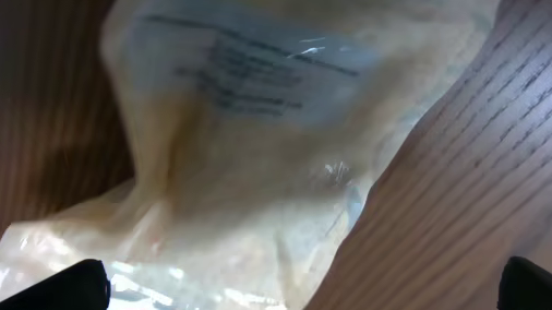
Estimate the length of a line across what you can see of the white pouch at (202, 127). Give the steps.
Actual size ≈ 13.9 cm
Edges: (112, 83), (362, 205)
Apparent size = √((362 − 112)² + (205 − 83)²) = 278 px
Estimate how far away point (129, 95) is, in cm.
17.7
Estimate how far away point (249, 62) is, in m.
0.154
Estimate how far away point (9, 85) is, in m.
0.219
